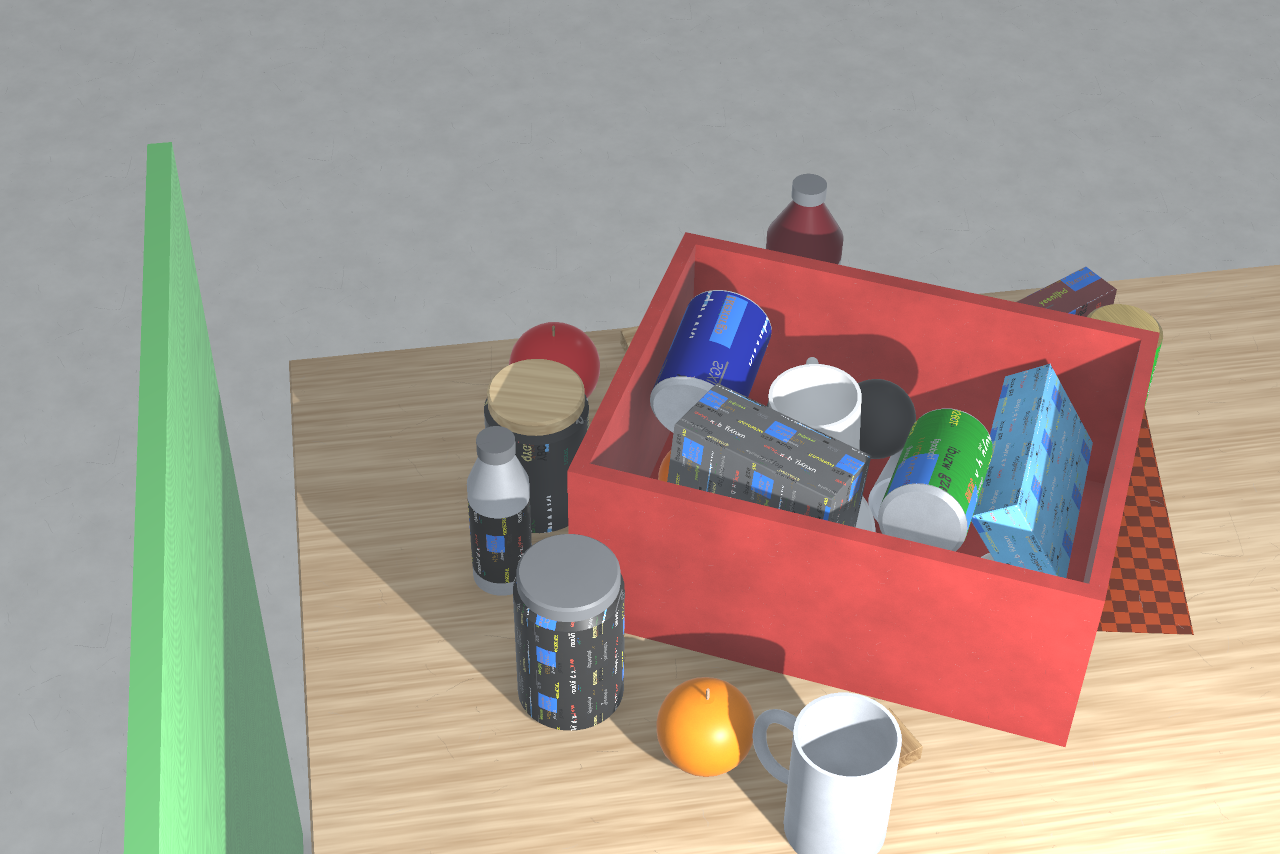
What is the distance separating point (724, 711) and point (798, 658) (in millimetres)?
112

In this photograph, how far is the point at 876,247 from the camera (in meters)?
3.13

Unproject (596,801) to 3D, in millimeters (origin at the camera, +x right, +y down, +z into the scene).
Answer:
(-32, 278, 1457)

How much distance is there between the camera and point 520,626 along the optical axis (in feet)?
4.72

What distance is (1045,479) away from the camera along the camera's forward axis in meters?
1.54

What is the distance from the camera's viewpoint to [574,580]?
1422 millimetres

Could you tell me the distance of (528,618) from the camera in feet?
4.66

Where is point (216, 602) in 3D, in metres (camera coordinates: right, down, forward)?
(-0.346, 0.144, 1.607)

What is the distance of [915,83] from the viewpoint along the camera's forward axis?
3458mm

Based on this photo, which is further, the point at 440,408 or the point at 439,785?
the point at 440,408

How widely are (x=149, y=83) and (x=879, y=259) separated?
4.332ft

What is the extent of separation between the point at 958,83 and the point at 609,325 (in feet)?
2.92

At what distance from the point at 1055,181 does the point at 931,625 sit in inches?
76.73

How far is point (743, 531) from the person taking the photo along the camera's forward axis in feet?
4.75

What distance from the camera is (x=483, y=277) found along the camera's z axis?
3.06 meters

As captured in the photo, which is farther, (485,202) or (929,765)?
(485,202)

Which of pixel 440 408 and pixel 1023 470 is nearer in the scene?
pixel 1023 470
